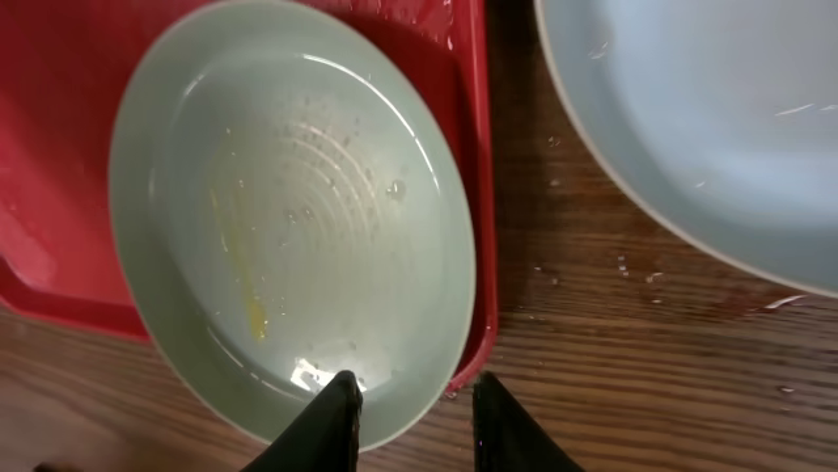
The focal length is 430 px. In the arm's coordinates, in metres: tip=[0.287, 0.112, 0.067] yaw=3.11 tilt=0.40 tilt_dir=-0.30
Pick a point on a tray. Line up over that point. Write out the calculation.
Tray: pixel (73, 43)
Spot straight below the gripper: (477, 290)
Gap right in the image: about -0.226 m
Gap up in the image: about 0.088 m
Image right, in the arm's axes = (cos(yaw), sin(yaw)) = (cos(3.11), sin(3.11)) = (-1.000, 0.032)
Image up, in the arm's axes = (-sin(yaw), cos(yaw)) = (-0.032, -1.000)
Move = gap right * image right + gap up * image up = -0.226 * (-1.000, 0.032) + 0.088 * (-0.032, -1.000) = (0.223, -0.095) m
New position = tip + move = (0.287, 0.112) + (0.223, -0.095) = (0.510, 0.017) m
Distance to move = sqrt(0.223^2 + (-0.095)^2) = 0.242 m
Lined up already (within 0.02 m)? 0.242 >= 0.02, so no
